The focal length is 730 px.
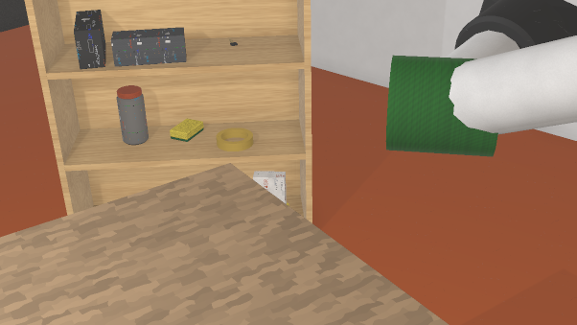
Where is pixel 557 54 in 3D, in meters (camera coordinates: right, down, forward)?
(0.149, -0.060, 0.403)

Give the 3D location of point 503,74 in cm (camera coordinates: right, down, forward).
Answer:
(12.5, -5.1, 42.2)

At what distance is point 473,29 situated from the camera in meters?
0.51

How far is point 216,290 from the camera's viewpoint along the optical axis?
755 mm

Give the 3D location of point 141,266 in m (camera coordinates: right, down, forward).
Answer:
(-0.161, 0.115, 0.795)

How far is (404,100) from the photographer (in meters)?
0.45

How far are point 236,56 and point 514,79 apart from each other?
1510 mm

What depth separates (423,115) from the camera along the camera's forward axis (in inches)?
17.65

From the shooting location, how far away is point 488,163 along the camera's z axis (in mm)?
2464

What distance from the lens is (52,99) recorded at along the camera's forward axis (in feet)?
6.05

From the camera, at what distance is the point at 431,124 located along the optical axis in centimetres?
44.9

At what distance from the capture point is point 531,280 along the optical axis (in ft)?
6.19

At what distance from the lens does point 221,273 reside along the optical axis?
0.78 metres
